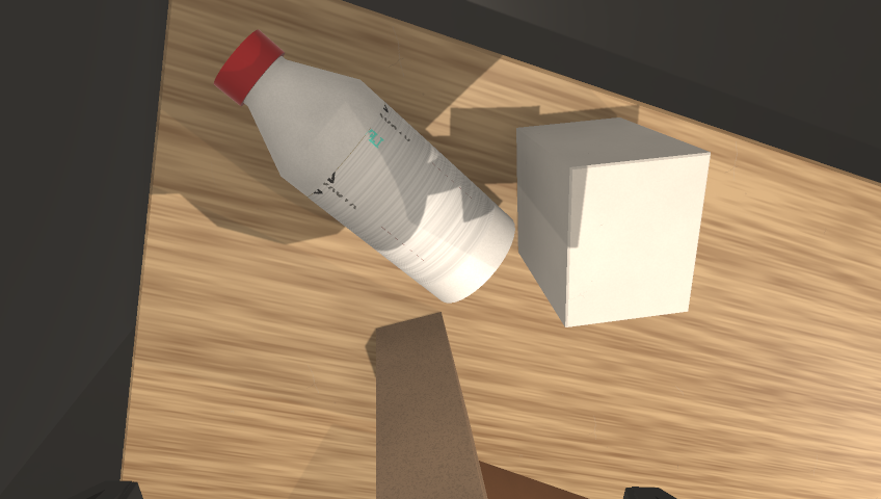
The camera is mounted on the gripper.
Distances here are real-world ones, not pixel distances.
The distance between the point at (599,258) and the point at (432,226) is 0.07 meters.
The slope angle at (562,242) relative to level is 89°.
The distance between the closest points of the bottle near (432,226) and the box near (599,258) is 0.01 meters.
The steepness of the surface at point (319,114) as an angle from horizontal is 34°.
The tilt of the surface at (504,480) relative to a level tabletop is 90°.
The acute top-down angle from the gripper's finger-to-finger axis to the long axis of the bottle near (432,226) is 43°.
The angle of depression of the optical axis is 65°.
